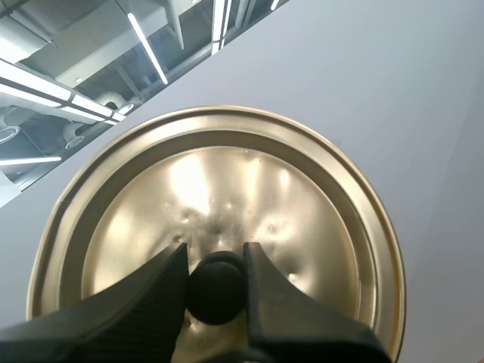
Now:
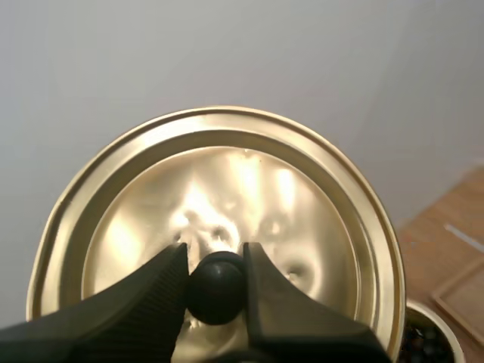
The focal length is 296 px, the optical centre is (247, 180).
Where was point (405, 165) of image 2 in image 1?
[472, 292]
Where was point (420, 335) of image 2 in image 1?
out of view
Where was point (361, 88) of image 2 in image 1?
[413, 224]
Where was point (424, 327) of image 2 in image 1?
out of view
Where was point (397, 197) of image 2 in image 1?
[472, 324]
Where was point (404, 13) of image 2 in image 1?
[441, 169]
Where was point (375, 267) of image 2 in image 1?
moved
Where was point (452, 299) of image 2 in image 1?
out of view
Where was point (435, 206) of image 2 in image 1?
out of view
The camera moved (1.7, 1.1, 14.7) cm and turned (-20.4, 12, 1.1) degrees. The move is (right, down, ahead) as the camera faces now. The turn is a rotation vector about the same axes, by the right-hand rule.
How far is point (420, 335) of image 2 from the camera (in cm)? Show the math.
Match in image 1: out of view, so can't triangulate
Estimated depth ≈ 43.5 cm
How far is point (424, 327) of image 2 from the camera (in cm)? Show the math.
Match in image 1: out of view, so can't triangulate
Estimated depth ≈ 43.3 cm
